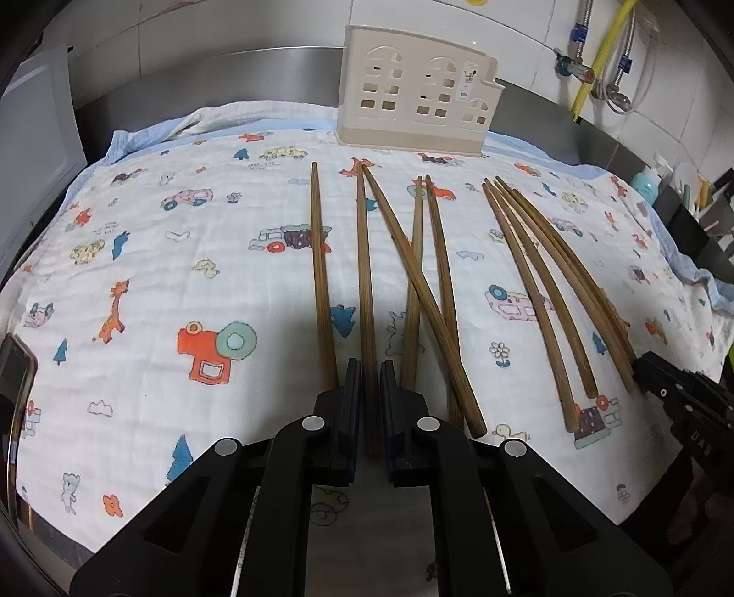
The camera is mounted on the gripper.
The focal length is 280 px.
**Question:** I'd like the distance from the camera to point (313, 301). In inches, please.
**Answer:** Approximately 5.9 inches.

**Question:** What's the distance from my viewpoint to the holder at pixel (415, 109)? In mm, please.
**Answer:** 258 millimetres.

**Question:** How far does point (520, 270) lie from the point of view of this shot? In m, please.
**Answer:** Estimated at 0.188 metres.

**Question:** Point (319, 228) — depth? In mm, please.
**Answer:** Point (319, 228) sits about 184 millimetres away.

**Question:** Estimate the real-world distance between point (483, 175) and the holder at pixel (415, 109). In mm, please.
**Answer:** About 106 millimetres.

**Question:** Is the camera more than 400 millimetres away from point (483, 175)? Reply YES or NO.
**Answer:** NO

